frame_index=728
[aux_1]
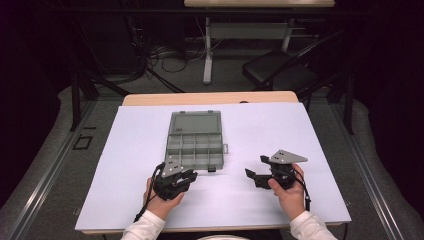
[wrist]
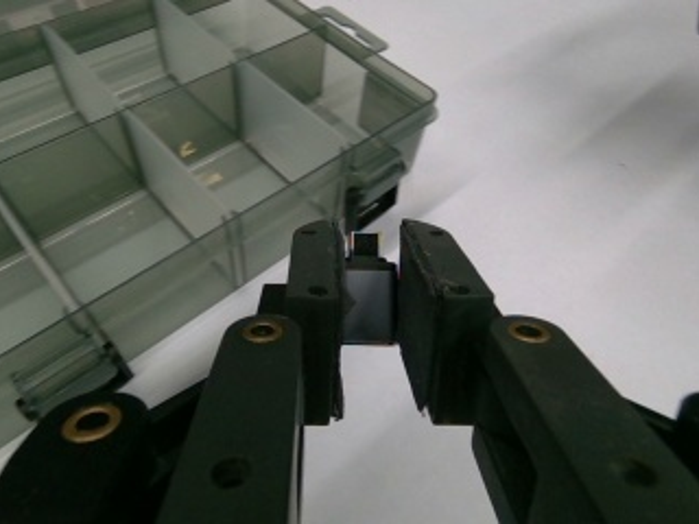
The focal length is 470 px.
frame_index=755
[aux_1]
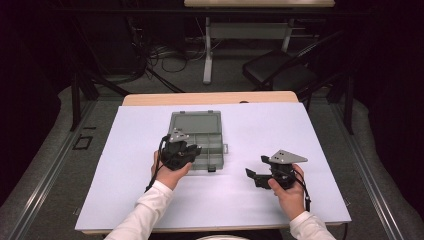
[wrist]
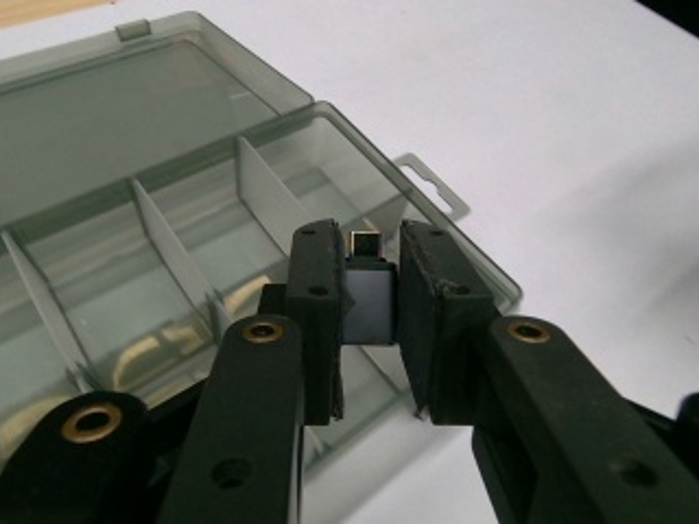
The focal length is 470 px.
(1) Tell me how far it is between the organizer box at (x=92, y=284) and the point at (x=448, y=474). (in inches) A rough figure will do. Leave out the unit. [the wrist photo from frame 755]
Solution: 7
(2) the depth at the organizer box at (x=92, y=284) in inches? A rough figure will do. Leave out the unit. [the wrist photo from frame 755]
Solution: 8
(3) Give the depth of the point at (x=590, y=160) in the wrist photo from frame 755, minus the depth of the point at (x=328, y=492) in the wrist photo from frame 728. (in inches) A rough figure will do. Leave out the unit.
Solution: 6
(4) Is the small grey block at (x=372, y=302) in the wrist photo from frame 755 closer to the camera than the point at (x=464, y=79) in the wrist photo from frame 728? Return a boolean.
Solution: True
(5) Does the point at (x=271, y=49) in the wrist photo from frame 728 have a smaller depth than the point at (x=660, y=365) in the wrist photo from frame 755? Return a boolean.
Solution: True
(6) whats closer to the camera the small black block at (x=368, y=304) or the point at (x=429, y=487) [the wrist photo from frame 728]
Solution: small black block at (x=368, y=304)
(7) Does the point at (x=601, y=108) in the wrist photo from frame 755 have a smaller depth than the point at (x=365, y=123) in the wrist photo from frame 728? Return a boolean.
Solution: False
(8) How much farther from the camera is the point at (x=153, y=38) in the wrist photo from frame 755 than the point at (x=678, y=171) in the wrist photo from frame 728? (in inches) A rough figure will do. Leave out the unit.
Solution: 2
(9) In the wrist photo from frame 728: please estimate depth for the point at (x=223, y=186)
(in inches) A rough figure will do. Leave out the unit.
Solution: 8
